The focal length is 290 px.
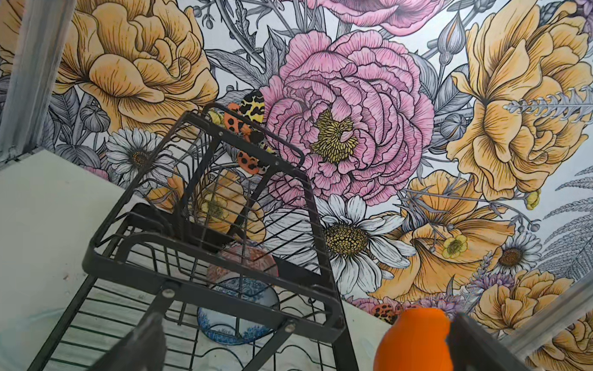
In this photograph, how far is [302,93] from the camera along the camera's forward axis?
20.22 inches

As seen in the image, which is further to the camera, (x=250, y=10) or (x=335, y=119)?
(x=335, y=119)

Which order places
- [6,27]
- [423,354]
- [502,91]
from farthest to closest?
[502,91] → [6,27] → [423,354]

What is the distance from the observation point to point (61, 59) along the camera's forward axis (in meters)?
0.498

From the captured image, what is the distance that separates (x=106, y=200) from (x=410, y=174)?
22.69 inches

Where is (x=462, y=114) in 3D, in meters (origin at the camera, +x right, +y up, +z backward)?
(0.315, 0.127, -0.525)

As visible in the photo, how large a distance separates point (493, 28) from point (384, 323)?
64.0 centimetres

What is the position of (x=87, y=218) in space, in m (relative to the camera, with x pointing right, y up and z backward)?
(-0.340, -0.049, -0.494)

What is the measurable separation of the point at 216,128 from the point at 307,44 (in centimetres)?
20.5

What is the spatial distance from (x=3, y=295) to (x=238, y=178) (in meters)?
0.348

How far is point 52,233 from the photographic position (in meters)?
0.444

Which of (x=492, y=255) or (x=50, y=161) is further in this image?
(x=492, y=255)

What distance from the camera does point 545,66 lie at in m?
0.484

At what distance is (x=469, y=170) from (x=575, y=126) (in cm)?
20.7

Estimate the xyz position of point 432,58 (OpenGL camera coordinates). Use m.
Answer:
(0.239, 0.208, -0.484)

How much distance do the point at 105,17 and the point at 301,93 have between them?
0.333m

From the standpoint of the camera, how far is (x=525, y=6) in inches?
17.53

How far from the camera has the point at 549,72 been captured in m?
0.489

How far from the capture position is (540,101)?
20.11 inches

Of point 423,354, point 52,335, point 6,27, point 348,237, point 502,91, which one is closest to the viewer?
point 423,354

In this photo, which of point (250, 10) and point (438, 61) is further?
point (438, 61)

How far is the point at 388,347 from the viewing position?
28.6 cm

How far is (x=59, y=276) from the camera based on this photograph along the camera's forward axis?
0.409m
